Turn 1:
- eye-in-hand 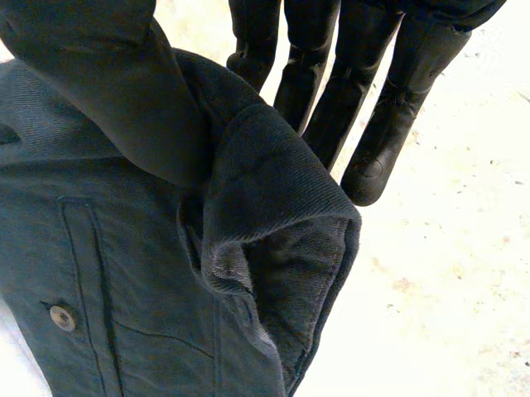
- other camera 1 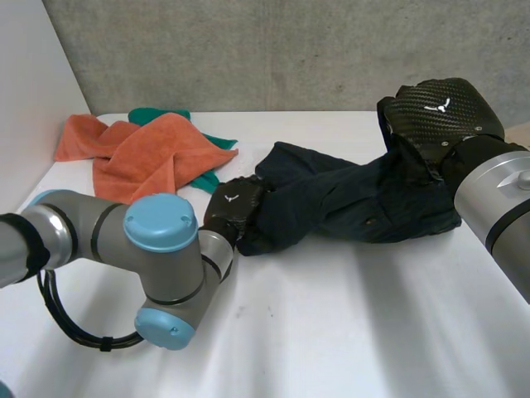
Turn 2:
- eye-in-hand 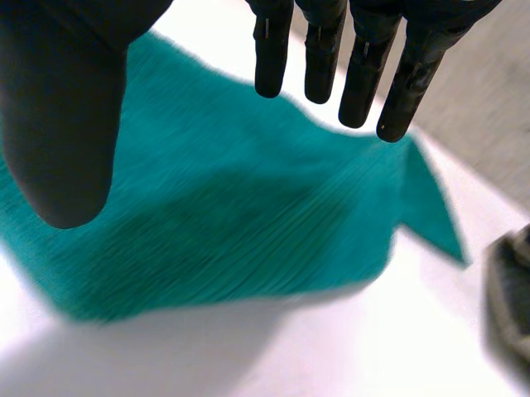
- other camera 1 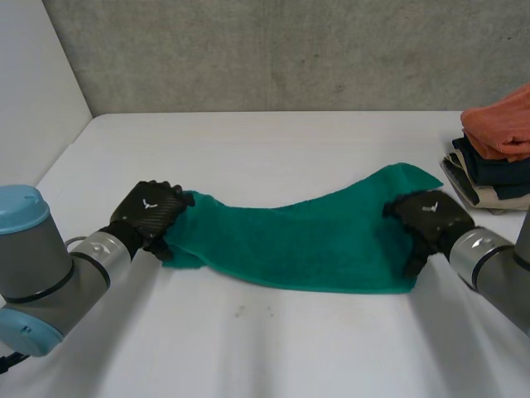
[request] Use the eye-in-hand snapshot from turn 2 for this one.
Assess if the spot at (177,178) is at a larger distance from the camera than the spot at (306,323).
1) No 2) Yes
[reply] 2)
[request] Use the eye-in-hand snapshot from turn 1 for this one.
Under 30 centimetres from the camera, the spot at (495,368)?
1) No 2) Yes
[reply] 1)
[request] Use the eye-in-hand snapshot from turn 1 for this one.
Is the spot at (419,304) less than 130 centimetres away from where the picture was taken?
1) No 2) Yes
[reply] 2)
